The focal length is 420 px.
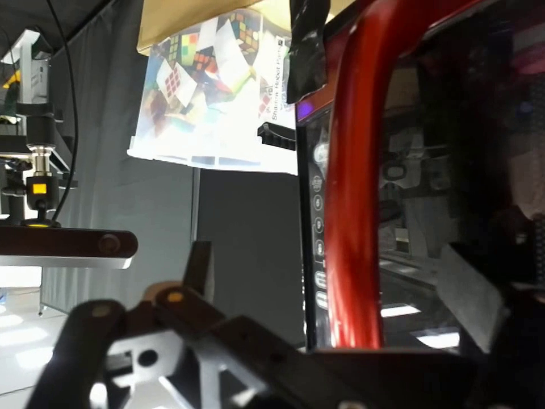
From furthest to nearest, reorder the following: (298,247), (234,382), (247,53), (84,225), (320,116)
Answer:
1. (84,225)
2. (298,247)
3. (247,53)
4. (320,116)
5. (234,382)

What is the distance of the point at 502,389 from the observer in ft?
0.249

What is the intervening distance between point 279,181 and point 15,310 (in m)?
3.643

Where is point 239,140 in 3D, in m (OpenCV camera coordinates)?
(-0.066, -0.128, 0.833)

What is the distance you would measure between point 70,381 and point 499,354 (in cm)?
8.8

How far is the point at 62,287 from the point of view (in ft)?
6.570

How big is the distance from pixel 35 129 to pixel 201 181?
3.213 ft

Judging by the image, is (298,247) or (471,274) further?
(298,247)

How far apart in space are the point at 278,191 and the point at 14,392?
102.68 inches

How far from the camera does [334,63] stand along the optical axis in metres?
0.250

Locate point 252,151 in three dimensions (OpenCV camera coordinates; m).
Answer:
(-0.041, -0.108, 0.849)

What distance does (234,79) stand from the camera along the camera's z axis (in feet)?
2.691

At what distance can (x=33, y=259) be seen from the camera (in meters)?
0.337

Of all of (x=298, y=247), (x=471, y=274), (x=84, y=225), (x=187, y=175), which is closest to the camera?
(x=471, y=274)

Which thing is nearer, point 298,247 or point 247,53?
point 247,53

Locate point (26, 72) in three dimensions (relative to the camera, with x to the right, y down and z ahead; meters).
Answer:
(-1.426, -0.763, 2.350)

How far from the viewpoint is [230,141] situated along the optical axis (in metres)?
0.838

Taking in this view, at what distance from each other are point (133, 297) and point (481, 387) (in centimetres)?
160.0

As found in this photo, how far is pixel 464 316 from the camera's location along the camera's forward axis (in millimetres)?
144

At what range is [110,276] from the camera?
66.04 inches

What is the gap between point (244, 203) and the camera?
4.772 feet

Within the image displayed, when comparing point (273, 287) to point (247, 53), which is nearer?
point (247, 53)

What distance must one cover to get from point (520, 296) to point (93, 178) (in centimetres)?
199.3
